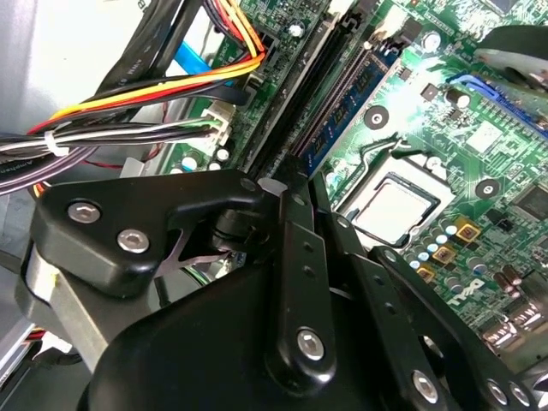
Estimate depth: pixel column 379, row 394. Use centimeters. The camera is 6.9 cm from pixel column 379, row 394.
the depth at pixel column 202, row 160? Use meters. Estimated at 0.175 m.
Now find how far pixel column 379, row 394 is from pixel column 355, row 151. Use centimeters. ~12.5 cm
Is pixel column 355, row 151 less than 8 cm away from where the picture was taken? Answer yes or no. no
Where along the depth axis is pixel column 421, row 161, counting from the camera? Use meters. Close to 0.172 m.
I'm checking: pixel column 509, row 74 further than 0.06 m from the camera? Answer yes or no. yes
